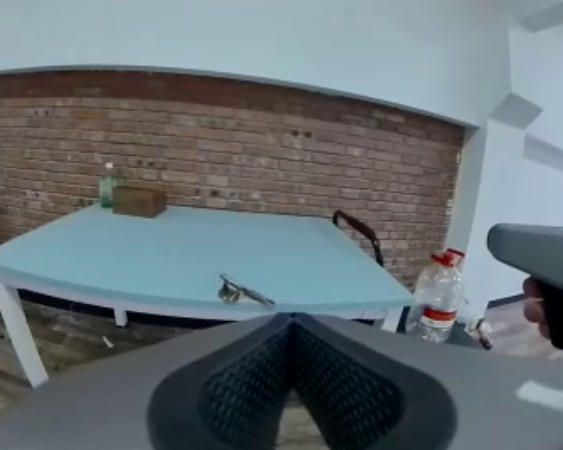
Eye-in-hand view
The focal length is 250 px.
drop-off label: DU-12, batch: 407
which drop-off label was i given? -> it's DU-12
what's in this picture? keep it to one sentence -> a gripper's view of a room where a metal item and a few other things sit on a table, with a chair and some big clear plastic bottles nearby.
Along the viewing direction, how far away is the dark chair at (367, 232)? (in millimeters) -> In this image, the depth of the dark chair at (367, 232) is roughly 930 millimetres.
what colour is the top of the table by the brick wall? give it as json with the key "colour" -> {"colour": "light blue"}
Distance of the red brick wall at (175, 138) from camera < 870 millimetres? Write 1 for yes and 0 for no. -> 0
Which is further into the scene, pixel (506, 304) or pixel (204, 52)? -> When pixel (506, 304) and pixel (204, 52) are compared by camera distance, the farther is pixel (506, 304).
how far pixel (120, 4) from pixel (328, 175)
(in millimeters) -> Taking depth into account, pixel (120, 4) and pixel (328, 175) are 1382 millimetres apart.
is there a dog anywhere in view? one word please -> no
